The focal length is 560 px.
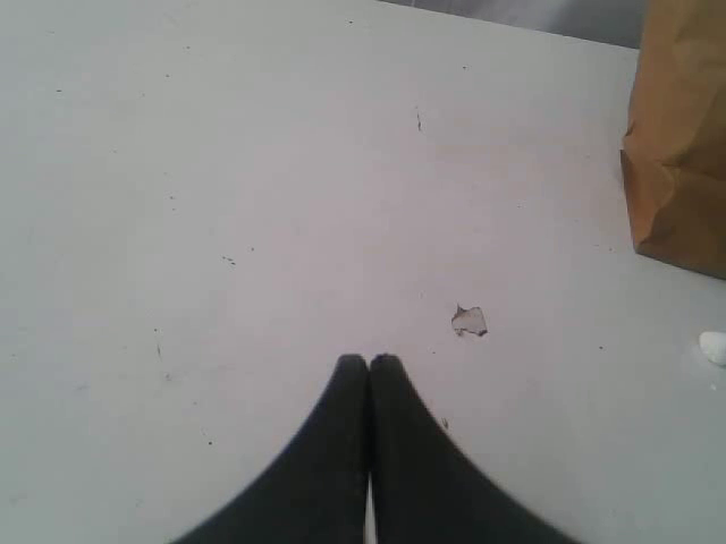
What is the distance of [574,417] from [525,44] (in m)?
0.485

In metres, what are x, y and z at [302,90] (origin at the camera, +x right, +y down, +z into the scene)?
(-0.051, -0.134, 0.479)

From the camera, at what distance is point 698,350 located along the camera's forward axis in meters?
0.336

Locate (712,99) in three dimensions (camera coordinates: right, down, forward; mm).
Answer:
(210, -88, 337)

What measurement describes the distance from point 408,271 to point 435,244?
34 mm

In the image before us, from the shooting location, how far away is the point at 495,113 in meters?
0.506

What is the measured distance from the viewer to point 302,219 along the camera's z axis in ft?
1.174

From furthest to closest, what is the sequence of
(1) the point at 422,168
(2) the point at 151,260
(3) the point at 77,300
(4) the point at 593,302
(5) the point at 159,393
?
(1) the point at 422,168, (4) the point at 593,302, (2) the point at 151,260, (3) the point at 77,300, (5) the point at 159,393

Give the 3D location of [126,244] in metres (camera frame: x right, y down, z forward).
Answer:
(-0.133, -0.001, 0.317)

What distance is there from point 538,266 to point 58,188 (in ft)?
0.994

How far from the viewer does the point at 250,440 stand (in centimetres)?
24.6

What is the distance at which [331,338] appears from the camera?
0.960ft

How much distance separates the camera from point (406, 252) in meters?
0.352

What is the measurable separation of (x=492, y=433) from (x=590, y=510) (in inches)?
2.00

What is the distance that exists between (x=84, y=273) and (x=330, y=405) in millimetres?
248

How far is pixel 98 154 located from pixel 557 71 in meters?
0.463

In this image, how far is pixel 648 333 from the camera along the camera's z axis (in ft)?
1.109

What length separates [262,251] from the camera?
33.1cm

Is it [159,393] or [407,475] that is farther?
[159,393]

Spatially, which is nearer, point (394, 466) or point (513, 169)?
point (394, 466)

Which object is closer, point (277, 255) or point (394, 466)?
point (394, 466)

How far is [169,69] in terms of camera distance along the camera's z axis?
466 mm

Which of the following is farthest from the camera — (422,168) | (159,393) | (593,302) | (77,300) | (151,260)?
(422,168)
